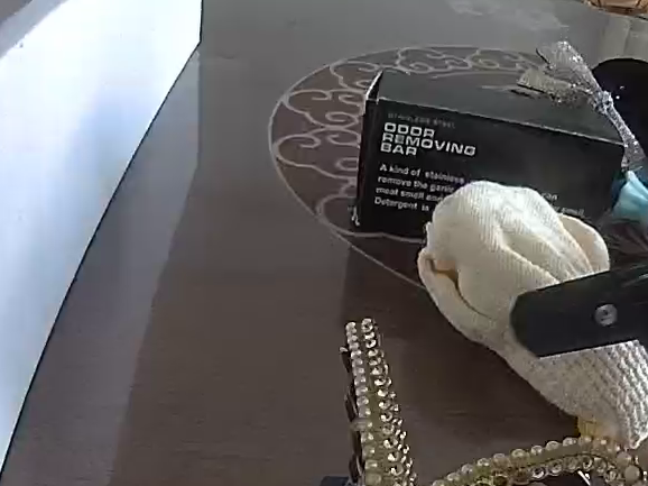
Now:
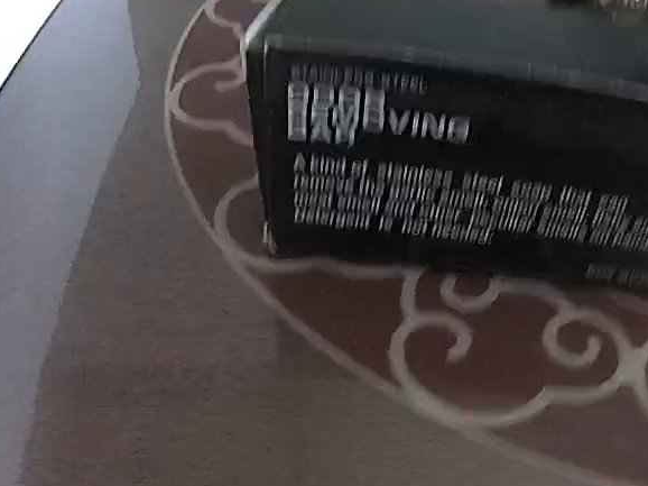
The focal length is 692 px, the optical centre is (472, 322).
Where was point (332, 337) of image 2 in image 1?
[395, 269]
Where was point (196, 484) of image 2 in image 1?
[323, 328]
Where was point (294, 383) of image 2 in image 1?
[375, 287]
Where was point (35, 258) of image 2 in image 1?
[198, 223]
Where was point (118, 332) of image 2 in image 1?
[264, 260]
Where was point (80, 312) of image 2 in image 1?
[237, 250]
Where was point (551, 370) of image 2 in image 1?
hidden
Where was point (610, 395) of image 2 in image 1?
hidden
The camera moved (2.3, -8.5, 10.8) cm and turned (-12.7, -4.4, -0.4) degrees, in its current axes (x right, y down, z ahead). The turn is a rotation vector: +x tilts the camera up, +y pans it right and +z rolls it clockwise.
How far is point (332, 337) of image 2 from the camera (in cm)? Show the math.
In image 1: (395, 269)
Lens distortion: small
Without the rotation = (395, 269) rotated by (12.7, 4.4, 0.4) degrees = (447, 110)
Parallax in y = 110 - 337 = -227 px
Pixels from centre = 110 - 322 = -212 px
Depth = (focal length * move down - pixels from centre * move ahead) / parallax = (692 * (-8.5) - (-212) * 10.8) / (-227) = (-5882 - (-2289.6)) / (-227) = -3592.4 / (-227) = 15.8 cm
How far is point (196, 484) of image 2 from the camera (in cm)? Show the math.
In image 1: (323, 328)
Lens distortion: too large to triangulate
Estimated depth: about 13.1 cm
